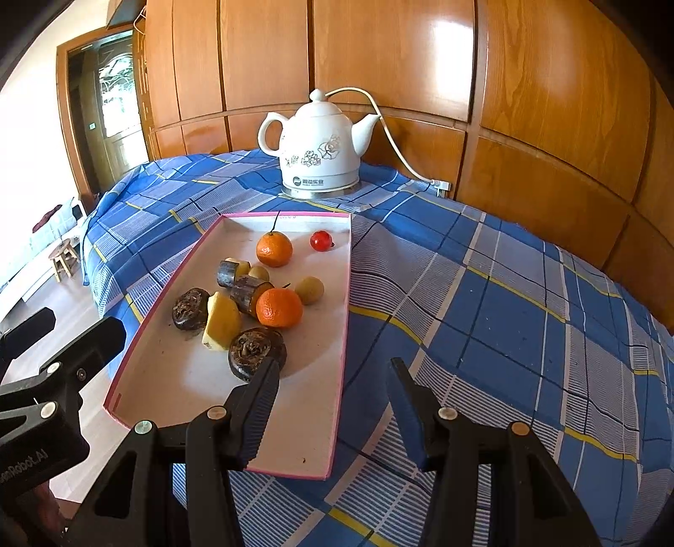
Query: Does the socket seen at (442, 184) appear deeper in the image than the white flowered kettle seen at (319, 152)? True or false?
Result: True.
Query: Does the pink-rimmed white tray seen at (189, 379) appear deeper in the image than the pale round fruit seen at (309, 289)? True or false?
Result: False.
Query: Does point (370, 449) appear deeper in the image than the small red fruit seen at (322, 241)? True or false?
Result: False.
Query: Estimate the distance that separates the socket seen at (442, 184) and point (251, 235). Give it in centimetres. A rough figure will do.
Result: 37 centimetres.
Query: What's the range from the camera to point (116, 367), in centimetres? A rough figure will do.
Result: 20 centimetres.
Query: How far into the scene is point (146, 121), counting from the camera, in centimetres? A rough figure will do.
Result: 160 centimetres.
